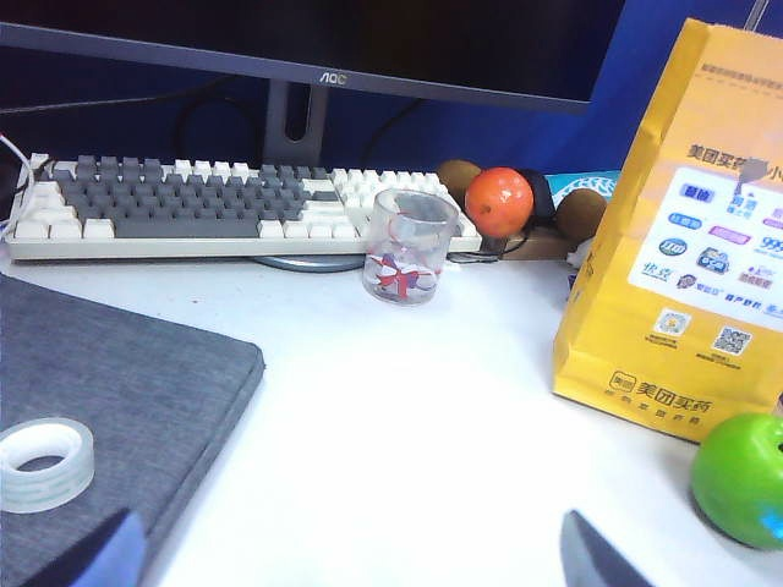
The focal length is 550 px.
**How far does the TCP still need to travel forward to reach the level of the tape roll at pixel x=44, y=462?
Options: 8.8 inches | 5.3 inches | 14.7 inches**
5.3 inches

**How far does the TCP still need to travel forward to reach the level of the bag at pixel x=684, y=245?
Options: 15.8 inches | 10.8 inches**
10.8 inches

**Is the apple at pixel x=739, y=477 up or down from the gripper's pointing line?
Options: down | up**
down

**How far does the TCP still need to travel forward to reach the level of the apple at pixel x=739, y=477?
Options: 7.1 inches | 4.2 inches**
7.1 inches

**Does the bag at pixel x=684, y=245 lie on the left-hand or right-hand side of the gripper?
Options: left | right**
right

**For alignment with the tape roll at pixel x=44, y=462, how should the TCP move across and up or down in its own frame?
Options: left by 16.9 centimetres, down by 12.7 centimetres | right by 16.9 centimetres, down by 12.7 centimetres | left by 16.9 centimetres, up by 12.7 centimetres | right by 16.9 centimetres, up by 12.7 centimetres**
left by 16.9 centimetres, down by 12.7 centimetres

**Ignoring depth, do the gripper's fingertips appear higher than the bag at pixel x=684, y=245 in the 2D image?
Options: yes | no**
no

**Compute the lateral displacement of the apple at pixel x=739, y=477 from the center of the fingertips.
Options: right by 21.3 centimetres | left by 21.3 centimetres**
right by 21.3 centimetres

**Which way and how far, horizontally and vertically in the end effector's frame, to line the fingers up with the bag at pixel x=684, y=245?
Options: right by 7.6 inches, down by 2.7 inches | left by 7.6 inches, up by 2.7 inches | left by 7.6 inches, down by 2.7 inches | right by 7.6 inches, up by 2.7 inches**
right by 7.6 inches, down by 2.7 inches

